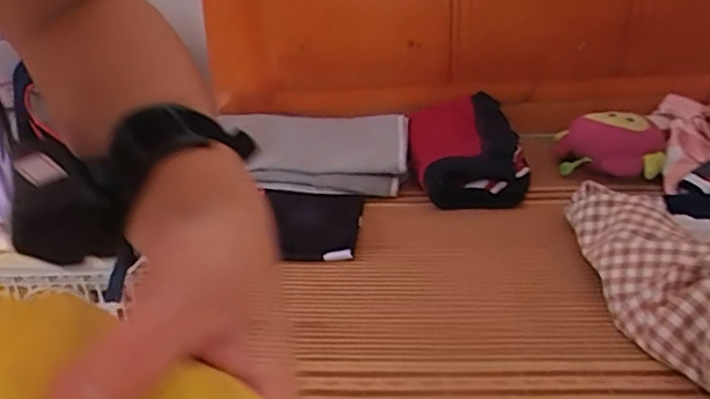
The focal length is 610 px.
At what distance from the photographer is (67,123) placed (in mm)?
308

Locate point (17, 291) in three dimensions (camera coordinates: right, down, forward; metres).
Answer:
(-0.577, 0.157, 1.049)

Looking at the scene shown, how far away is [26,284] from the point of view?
3.449ft

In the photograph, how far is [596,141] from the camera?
3.111 feet

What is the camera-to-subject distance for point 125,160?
26.2cm

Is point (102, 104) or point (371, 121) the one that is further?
point (371, 121)

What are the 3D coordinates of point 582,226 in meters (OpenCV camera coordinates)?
(0.275, 0.032, 0.745)

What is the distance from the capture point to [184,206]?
0.234 meters

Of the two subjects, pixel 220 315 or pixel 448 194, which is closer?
pixel 220 315

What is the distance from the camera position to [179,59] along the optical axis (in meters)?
0.317

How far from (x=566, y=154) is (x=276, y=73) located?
54.6 cm

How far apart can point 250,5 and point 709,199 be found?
840mm

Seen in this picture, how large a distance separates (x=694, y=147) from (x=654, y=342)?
19.15 inches

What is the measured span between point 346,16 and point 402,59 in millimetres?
158

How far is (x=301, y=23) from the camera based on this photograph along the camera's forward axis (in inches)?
46.68

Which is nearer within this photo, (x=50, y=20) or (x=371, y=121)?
(x=50, y=20)

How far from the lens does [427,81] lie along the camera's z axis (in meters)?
1.108

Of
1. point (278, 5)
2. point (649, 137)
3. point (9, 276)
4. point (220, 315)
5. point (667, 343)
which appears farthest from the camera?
point (278, 5)

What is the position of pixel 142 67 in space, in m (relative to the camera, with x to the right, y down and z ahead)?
(-0.111, -0.069, 0.318)

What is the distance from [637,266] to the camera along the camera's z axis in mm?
635

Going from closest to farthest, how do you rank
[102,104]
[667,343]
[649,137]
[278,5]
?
[102,104] < [667,343] < [649,137] < [278,5]

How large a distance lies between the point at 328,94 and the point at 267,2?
8.61 inches

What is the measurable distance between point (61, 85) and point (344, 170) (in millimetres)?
711
